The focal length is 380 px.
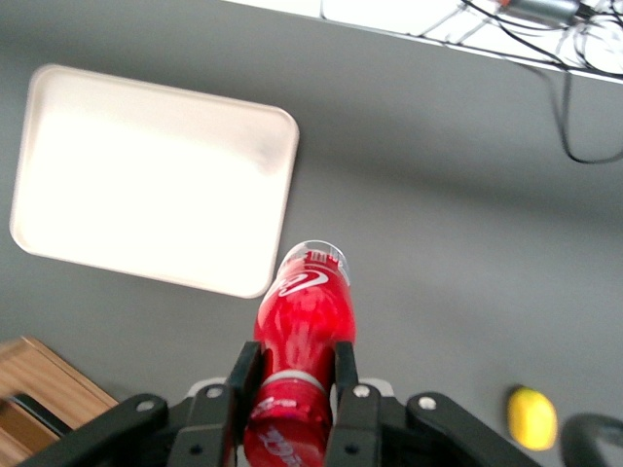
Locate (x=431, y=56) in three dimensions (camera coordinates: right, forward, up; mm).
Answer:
(159, 514, 244)

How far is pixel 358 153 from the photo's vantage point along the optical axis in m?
0.524

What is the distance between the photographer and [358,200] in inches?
20.80

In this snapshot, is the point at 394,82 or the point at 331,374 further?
the point at 394,82

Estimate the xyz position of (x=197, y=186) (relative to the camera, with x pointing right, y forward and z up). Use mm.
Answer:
(-169, 531, 67)

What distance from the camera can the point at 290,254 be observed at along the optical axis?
0.231 m

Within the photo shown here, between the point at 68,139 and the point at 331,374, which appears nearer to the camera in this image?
the point at 331,374

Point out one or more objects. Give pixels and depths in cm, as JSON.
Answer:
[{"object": "lemon", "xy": [532, 417], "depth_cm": 49.6}]

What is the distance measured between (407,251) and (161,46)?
17.74 inches

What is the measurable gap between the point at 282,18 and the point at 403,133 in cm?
23.0

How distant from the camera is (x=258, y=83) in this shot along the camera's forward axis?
521 mm

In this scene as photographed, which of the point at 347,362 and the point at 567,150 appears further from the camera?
the point at 567,150

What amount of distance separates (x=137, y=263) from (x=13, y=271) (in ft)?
0.621

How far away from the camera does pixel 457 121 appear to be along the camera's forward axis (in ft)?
1.701

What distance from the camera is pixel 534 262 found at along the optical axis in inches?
20.79

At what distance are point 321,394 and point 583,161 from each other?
22.20 inches

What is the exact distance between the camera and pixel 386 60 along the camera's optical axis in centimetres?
51.5

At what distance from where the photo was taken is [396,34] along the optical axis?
513 mm
